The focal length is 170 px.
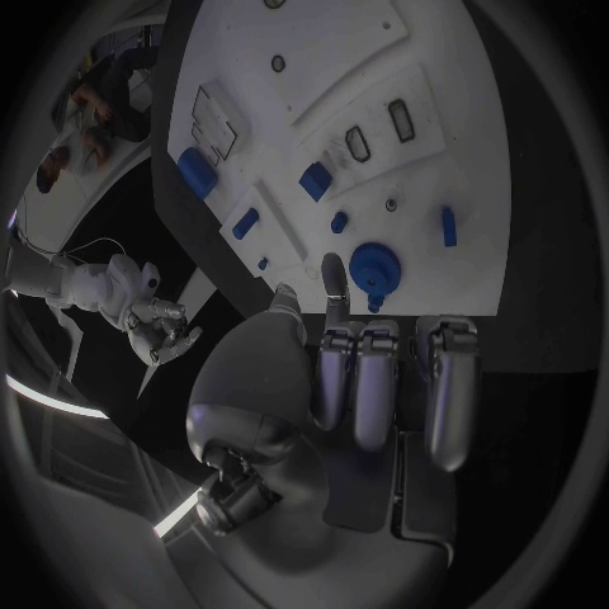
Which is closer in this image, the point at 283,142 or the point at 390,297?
the point at 283,142

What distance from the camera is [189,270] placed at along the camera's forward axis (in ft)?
3.58

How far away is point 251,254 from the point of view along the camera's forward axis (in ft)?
0.93

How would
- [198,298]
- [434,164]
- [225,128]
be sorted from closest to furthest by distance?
[434,164]
[225,128]
[198,298]

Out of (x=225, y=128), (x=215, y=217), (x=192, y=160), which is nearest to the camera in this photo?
(x=225, y=128)

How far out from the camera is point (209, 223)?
33.3cm

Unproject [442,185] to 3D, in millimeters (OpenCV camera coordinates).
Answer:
(105, -75, 98)

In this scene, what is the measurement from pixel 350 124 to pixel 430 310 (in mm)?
189

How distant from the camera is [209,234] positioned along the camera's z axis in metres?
0.36

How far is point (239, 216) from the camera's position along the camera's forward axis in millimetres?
229

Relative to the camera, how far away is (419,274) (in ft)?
0.54

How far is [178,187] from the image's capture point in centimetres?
28.6

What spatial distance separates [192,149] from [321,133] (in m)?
0.20

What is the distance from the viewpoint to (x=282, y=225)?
0.21 meters

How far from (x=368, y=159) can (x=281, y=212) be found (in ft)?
0.40

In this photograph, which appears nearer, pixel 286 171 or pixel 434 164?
pixel 434 164

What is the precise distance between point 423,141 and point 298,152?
10.3 centimetres

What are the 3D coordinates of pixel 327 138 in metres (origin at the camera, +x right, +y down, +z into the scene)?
(0.017, -0.108, 0.114)

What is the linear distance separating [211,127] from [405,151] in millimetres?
195

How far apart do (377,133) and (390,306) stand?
0.571 ft

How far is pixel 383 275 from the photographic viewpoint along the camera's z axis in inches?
6.83

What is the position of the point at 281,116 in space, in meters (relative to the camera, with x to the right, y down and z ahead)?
(-0.024, -0.139, 0.121)

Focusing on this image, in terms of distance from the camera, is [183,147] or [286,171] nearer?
[286,171]
